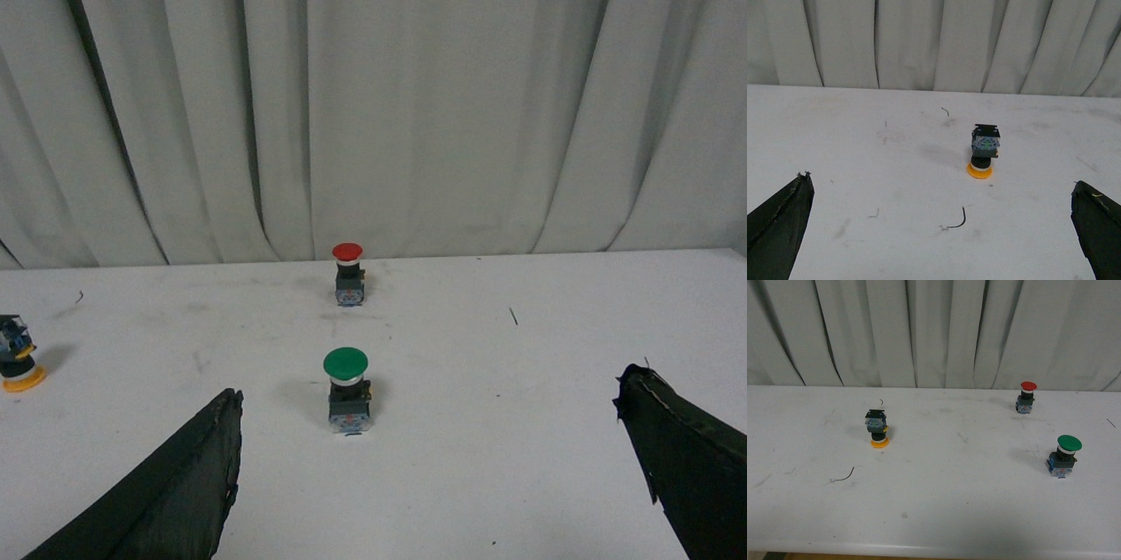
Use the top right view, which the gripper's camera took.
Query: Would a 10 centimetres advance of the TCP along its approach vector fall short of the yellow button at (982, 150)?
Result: yes
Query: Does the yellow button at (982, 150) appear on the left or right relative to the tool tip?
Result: right
